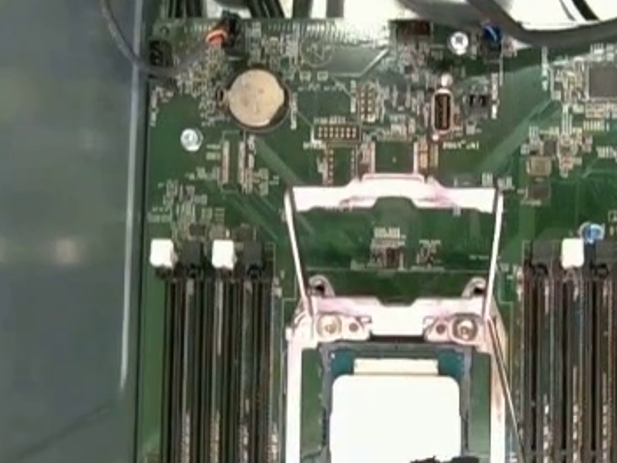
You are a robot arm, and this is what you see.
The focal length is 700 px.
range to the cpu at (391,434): 0.234 m
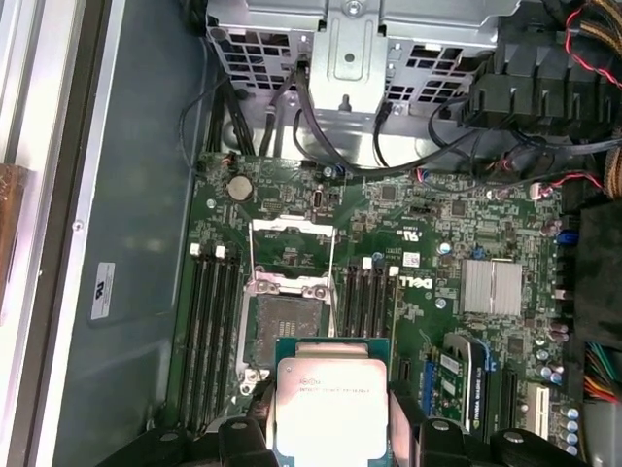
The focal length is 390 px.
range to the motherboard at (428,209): 0.310 m
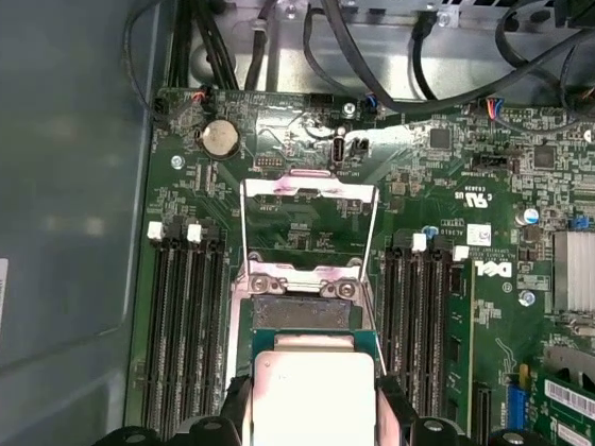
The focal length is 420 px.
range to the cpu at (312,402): 0.147 m
